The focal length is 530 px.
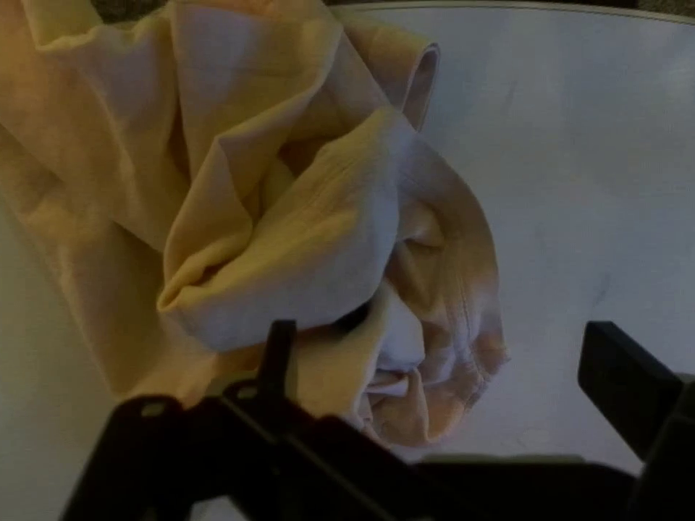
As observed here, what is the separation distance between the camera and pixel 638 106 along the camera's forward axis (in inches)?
9.00

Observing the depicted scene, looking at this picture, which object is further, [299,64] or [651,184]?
[651,184]

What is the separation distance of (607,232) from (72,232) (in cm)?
24.6

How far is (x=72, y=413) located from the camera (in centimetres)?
29.2

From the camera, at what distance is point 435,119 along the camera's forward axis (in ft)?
0.770

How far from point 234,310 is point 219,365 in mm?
46

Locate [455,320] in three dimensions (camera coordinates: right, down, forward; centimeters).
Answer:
(4.8, 2.7, 23.5)

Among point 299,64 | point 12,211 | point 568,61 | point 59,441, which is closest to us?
point 299,64

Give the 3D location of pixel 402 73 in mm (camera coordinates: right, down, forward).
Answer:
(21, -74, 209)

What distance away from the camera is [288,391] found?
0.127 metres

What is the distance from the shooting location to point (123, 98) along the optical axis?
7.75 inches

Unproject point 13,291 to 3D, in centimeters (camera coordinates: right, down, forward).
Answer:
(-17.3, 1.6, 27.3)

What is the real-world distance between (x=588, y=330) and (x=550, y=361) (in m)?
0.120

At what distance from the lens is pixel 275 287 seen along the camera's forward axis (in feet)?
0.603

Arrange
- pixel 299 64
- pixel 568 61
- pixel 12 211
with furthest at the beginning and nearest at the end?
1. pixel 12 211
2. pixel 568 61
3. pixel 299 64

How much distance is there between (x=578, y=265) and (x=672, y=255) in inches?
1.64

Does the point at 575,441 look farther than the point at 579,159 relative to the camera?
Yes

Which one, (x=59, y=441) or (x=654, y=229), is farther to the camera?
(x=59, y=441)

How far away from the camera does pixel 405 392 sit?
10.18 inches

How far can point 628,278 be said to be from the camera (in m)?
0.252

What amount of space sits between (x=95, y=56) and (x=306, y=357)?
0.437ft

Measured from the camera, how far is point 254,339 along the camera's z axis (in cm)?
19.6

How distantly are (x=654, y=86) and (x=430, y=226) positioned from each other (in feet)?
0.361
